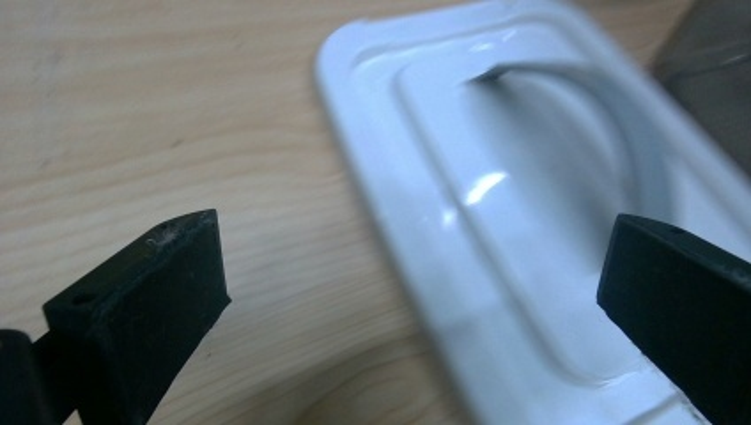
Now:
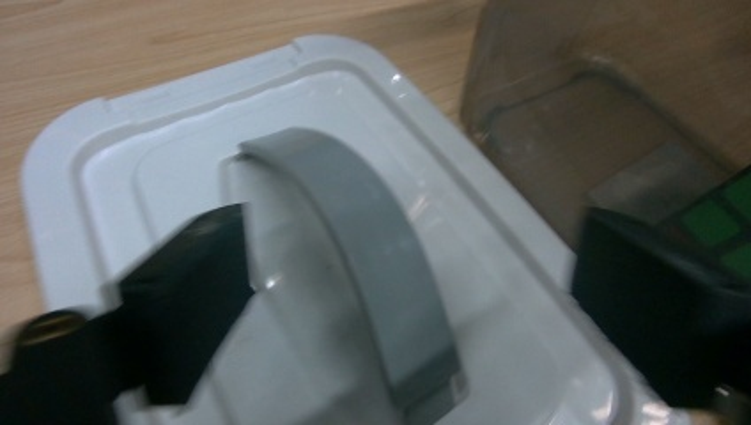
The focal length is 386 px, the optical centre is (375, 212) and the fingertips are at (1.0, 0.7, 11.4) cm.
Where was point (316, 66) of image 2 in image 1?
[524, 18]
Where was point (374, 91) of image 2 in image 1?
[576, 45]
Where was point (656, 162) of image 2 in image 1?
out of view
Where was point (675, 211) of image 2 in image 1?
out of view
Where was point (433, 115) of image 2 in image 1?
[633, 69]
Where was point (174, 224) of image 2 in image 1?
[430, 123]
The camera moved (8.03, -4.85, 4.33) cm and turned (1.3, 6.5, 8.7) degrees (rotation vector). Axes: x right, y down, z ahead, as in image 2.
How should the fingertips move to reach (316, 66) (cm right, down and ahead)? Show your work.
In image 1: (524, 18)
Lens distortion: small
Without the rotation = (524, 18) rotated by (-1.3, -6.5, -8.7) degrees = (446, 19)
Parallax in x = 446 - 316 = 130 px
Pixels from centre = 446 - 375 = 71 px
Depth = (focal length * move right - pixels from centre * move ahead) / parallax = (386 * 8.03 - 71 * 4.33) / 130 = (3099.58 - 307.43) / 130 = 2792.15 / 130 = 21.5 cm
Right of the camera = (x - centre x) * depth / focal length = (316 - 375) * 21.5 / 386 = -3.3 cm
Down from the camera = (y - centre y) * depth / focal length = (66 - 212) * 21.5 / 386 = -8.1 cm
Offset = (right, down, depth) - fingertips = (-3.3, -8.1, 21.5) - (1.0, 0.7, 11.4) = (-4.3, -8.8, 10.1) cm
Is that point where the fingertips would close? no
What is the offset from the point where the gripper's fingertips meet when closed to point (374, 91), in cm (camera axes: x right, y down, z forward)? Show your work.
In image 1: (576, 45)
Lens distortion: small
Without the rotation = (576, 45) rotated by (-1.3, -6.5, -8.7) degrees = (497, 39)
Parallax in x = 497 - 374 = 123 px
Pixels from centre = 497 - 375 = 122 px
Depth = (focal length * move right - pixels from centre * move ahead) / parallax = (386 * 8.03 - 122 * 4.33) / 123 = (3099.58 - 528.26) / 123 = 2571.32 / 123 = 20.9 cm
Right of the camera = (x - centre x) * depth / focal length = (374 - 375) * 20.9 / 386 = -0.1 cm
Down from the camera = (y - centre y) * depth / focal length = (91 - 212) * 20.9 / 386 = -6.6 cm
Offset = (right, down, depth) - fingertips = (-0.1, -6.6, 20.9) - (1.0, 0.7, 11.4) = (-1.1, -7.3, 9.5) cm
Is that point where the fingertips would close? no
